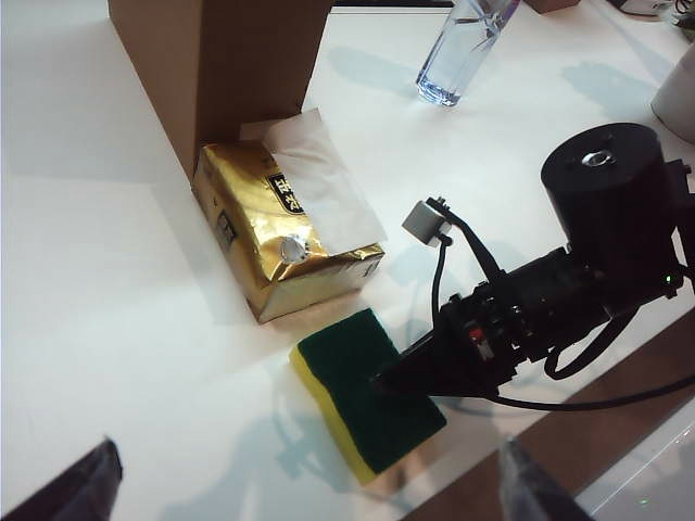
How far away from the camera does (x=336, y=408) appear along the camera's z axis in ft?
1.118

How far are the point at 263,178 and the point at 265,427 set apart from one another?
0.179 m

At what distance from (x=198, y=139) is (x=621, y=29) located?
0.981 meters

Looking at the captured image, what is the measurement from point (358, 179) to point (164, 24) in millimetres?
218

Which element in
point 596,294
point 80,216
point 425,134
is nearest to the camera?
point 596,294

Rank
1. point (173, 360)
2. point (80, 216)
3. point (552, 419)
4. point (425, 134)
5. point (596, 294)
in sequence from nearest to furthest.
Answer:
point (596, 294) → point (173, 360) → point (80, 216) → point (552, 419) → point (425, 134)

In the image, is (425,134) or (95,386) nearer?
(95,386)

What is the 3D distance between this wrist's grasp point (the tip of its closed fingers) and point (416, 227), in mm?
253

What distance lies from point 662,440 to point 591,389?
84mm

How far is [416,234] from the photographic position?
33.6cm

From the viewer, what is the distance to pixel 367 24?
26.57 inches

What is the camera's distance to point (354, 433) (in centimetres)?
32.7

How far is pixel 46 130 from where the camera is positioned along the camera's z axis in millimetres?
407

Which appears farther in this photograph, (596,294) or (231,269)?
(231,269)

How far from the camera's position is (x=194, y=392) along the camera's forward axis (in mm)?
332

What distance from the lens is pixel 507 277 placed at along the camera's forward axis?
319 mm

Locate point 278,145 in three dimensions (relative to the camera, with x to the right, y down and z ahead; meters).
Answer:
(-0.063, -0.093, 0.394)

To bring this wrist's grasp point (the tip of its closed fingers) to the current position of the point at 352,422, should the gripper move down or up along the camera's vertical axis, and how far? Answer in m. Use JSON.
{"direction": "down", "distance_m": 0.070}

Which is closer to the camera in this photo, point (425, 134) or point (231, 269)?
point (231, 269)

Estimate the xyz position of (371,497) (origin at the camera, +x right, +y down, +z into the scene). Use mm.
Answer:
(10, 159, 333)

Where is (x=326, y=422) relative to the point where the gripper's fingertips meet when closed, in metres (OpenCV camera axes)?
(-0.012, 0.077, 0.256)

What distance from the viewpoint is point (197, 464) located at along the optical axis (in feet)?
1.014

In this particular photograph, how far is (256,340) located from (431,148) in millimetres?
322

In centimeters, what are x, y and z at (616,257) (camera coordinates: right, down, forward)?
(14.8, -0.2, 28.2)

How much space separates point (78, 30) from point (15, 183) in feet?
0.661

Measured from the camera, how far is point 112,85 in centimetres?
45.9

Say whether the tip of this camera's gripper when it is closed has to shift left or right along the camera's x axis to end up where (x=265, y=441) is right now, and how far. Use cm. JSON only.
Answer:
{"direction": "left", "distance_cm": 5.2}
